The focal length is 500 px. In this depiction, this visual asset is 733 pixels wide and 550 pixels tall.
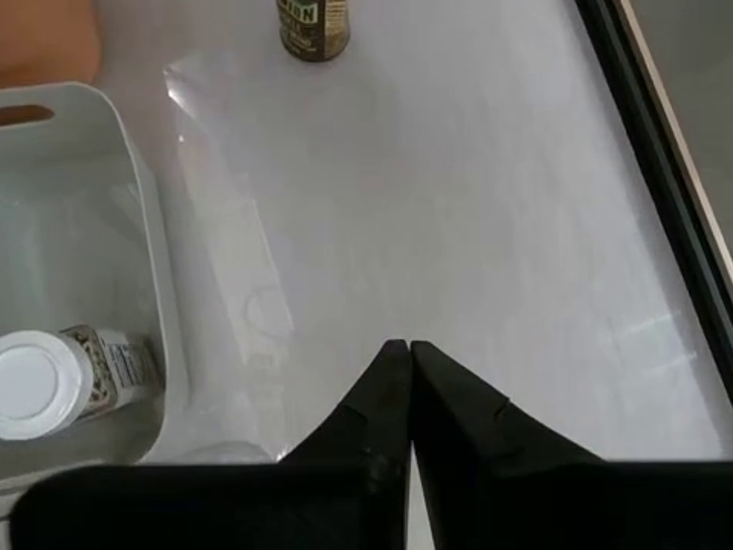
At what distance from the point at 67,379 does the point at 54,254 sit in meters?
0.144

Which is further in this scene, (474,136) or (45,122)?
(474,136)

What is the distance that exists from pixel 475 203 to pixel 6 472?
1.125ft

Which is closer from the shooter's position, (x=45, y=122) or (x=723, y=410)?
(x=45, y=122)

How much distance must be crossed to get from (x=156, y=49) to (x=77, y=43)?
6.8 cm

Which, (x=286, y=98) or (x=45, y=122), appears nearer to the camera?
(x=45, y=122)

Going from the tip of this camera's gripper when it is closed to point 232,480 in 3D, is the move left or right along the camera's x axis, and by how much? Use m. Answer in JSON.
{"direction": "left", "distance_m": 0.019}

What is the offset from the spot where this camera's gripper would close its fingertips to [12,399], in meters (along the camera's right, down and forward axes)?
(-0.154, 0.032, 0.090)

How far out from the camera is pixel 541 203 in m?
0.361

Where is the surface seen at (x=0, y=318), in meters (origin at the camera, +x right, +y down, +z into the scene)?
(-0.226, 0.027, 0.302)

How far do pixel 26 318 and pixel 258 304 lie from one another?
142 mm

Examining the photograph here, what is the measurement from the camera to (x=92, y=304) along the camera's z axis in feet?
1.016

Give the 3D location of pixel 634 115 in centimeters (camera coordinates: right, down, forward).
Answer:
(20.0, -11.9, 37.1)

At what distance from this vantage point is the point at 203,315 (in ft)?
1.050

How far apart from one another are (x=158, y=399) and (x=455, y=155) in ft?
0.850

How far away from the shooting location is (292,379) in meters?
0.321

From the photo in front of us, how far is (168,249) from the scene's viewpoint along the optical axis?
323mm

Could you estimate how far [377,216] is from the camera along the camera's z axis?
0.344m

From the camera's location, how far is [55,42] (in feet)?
0.856

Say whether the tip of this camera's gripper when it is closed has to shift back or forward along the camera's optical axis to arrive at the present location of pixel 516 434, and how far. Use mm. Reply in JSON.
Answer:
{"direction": "back", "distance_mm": 44}

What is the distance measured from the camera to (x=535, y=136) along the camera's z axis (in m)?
0.368

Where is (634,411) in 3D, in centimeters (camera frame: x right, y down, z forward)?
(18.8, 9.6, 34.7)

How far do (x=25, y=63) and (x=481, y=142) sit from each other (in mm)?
284

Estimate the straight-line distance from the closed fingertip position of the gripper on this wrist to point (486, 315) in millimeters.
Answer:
246

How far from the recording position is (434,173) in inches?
13.93

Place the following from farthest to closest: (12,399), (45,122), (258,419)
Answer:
(258,419) → (45,122) → (12,399)

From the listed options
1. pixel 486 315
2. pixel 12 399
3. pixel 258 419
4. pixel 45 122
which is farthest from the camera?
pixel 486 315
